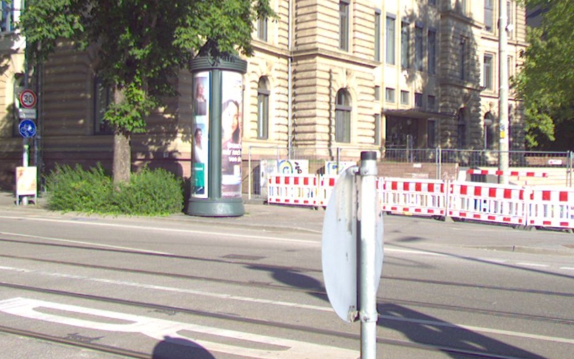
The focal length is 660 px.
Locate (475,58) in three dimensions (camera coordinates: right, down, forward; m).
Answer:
(13.49, -8.46, 47.56)

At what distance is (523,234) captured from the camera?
15.9 meters

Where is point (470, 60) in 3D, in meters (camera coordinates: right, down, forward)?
(13.03, -8.21, 47.01)

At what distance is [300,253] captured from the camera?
37.3 feet

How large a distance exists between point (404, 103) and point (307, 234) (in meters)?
27.7

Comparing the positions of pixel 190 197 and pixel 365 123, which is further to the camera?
pixel 365 123

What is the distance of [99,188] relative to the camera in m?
20.4

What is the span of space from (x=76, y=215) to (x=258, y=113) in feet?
47.2

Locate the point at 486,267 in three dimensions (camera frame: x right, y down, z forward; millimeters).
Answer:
(2996, 1276, 10163)

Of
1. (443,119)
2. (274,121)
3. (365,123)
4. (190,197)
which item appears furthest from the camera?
(443,119)

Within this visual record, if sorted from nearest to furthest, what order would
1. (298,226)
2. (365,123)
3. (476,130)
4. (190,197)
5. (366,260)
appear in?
(366,260) < (298,226) < (190,197) < (365,123) < (476,130)

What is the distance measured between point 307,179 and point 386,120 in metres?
19.6

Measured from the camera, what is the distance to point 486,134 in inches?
2102

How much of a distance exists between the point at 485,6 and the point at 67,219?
43351 mm

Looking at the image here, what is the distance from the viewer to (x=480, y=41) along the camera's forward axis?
51.5m

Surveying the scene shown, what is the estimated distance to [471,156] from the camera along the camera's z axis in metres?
47.2

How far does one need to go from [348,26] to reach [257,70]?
7071 mm

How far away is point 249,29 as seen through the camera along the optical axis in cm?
2022

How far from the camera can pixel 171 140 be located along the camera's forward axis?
83.4 ft

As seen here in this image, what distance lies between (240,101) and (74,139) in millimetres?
12195

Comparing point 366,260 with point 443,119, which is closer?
point 366,260

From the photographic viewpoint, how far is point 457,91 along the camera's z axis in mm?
45306

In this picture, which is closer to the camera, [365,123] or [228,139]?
[228,139]
